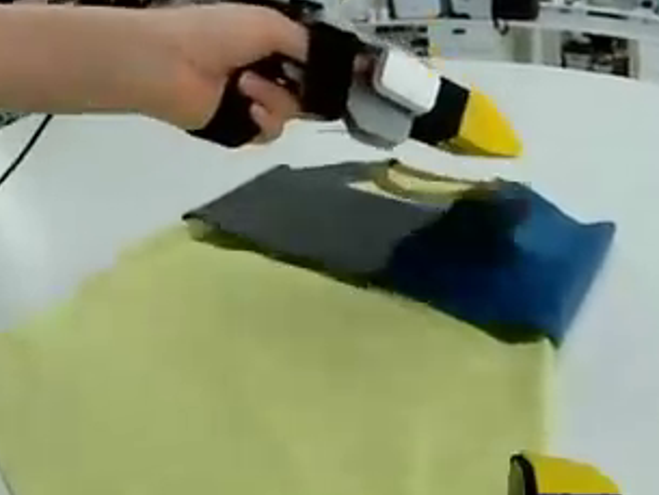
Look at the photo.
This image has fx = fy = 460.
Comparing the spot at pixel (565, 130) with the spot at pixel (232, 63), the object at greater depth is the spot at pixel (565, 130).
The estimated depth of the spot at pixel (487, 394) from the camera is 20.8 centimetres.
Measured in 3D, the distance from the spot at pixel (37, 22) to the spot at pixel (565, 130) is 58.2 centimetres.
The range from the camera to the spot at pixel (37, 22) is 16.1 centimetres.
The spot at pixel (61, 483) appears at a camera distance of 18.4 centimetres.
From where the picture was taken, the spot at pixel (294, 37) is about 19.9 centimetres away.
